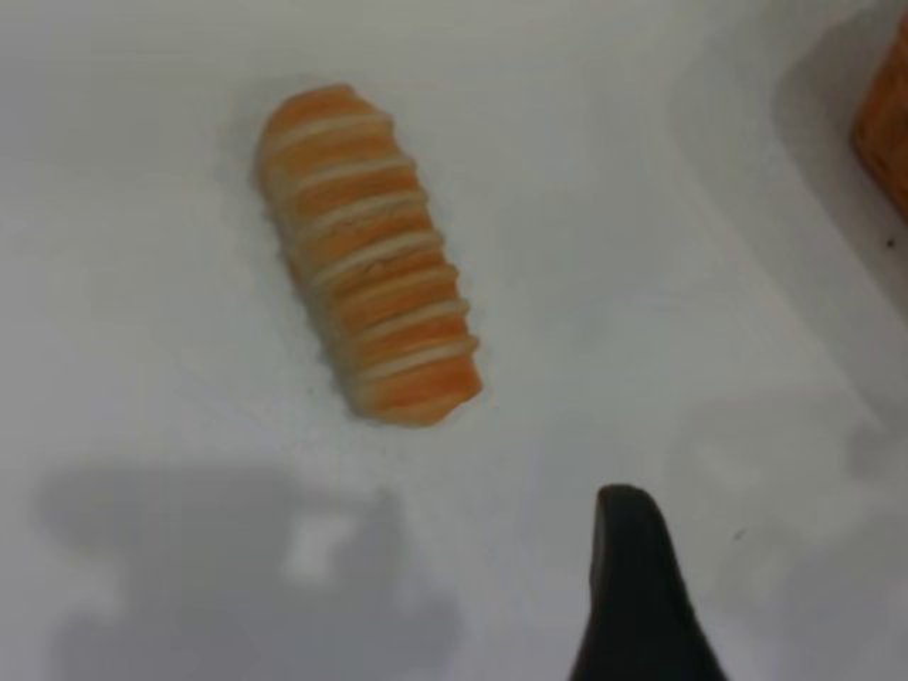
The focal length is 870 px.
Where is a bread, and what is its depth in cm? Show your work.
Pixel: (365, 250)
Edge pixels: (304, 93), (432, 424)
Span in pixels = sqrt((432 - 304)**2 + (424 - 93)**2) = 355 px
Physical span ~ 12.0 cm
Depth = focal length * physical span / span in pixels = 870 * 12.0 / 355 = 29.4 cm
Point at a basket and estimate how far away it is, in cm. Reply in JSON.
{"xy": [886, 128], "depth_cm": 36.8}
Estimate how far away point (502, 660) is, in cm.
32.3
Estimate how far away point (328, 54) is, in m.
0.35
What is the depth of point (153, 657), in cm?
29.5
